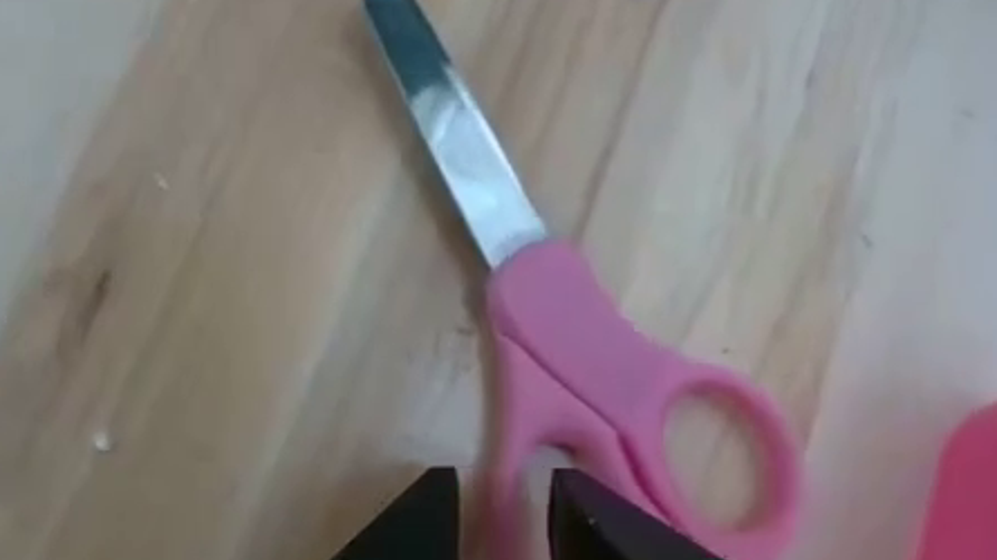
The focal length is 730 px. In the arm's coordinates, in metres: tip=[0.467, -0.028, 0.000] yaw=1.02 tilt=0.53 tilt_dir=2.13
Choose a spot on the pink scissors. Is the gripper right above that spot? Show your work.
Pink scissors: pixel (594, 381)
Where the gripper would land: (487, 494)
Error right in the image ≈ 0.016 m
Error up in the image ≈ 0.018 m
Image right, in the arm's axes = (cos(yaw), sin(yaw)) = (cos(1.02), sin(1.02)) = (0.523, 0.852)
Image up, in the arm's axes = (-sin(yaw), cos(yaw)) = (-0.852, 0.523)
Move = error right × image right + error up × image up = 0.016 × (0.523, 0.852) + 0.018 × (-0.852, 0.523) = (-0.007, 0.023) m
Target = tip + move = (0.467, -0.028) + (-0.007, 0.023) = (0.460, -0.005) m
Distance to move = √((-0.007)² + 0.023²) = 0.024 m
Lined up (within 0.02 m)? 0.024 ≥ 0.02, so no
